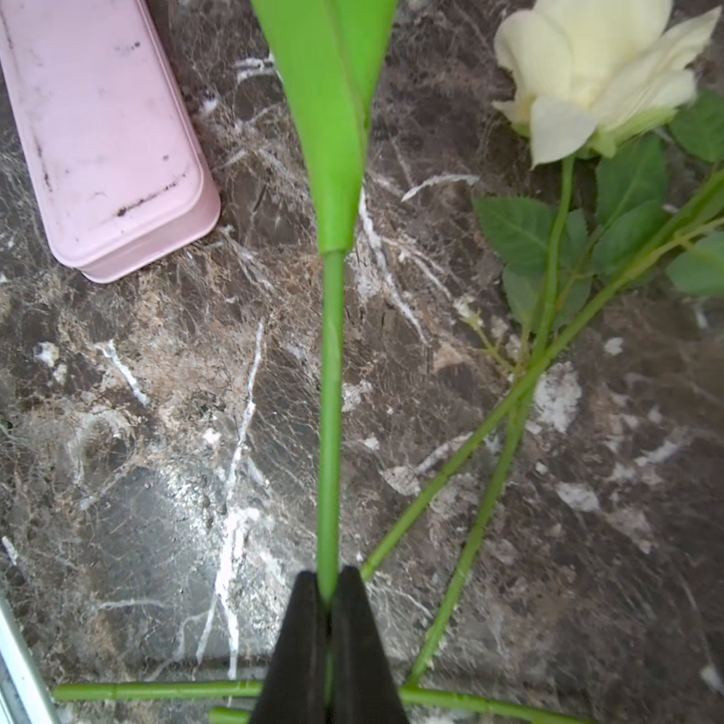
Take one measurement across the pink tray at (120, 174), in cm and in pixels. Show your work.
Real size ≈ 9.2 cm
Edges: (23, 148), (183, 104)
Size in pixels = sqrt((183 - 23)^2 + (148 - 104)^2) = 166 px
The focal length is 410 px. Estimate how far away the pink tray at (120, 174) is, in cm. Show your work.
Distance from the camera = focal length * real size / size in pixels = 410 * 9.2 / 166 = 22.7 cm
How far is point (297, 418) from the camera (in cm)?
20.7
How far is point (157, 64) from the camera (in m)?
0.222
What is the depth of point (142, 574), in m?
0.203
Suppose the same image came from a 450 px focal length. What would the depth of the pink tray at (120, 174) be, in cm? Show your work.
Distance from the camera = focal length * real size / size in pixels = 450 * 9.2 / 166 = 24.9 cm
